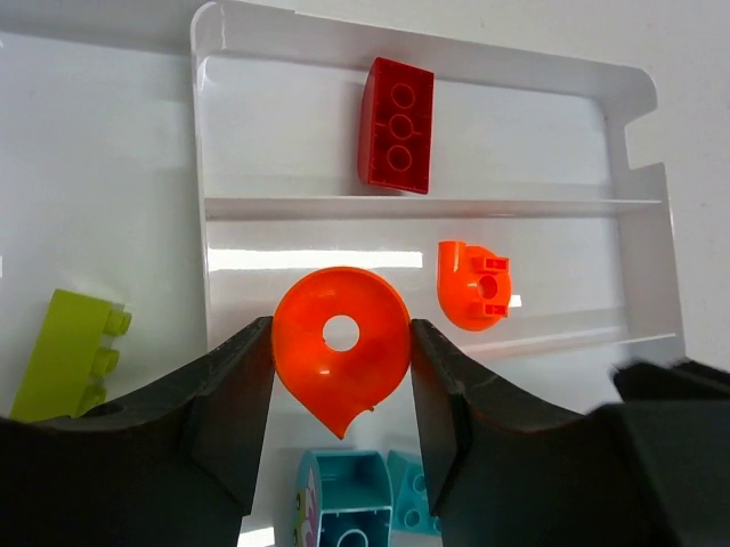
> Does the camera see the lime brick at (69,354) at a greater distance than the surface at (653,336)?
Nope.
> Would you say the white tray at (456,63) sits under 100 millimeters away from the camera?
Nope.
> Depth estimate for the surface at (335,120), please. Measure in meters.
0.227
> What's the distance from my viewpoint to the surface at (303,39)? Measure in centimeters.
20.4
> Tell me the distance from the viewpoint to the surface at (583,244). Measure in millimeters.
280
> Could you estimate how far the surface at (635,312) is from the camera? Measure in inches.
11.2
